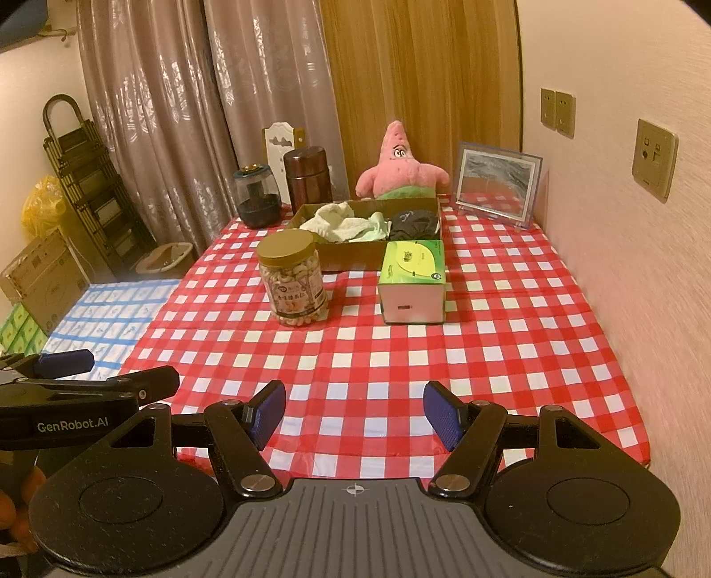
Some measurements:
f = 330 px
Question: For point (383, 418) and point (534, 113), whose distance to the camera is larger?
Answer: Point (534, 113).

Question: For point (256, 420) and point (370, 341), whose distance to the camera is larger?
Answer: Point (370, 341).

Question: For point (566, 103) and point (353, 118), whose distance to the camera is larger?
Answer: Point (353, 118).

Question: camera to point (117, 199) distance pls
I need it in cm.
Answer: About 189.3cm.

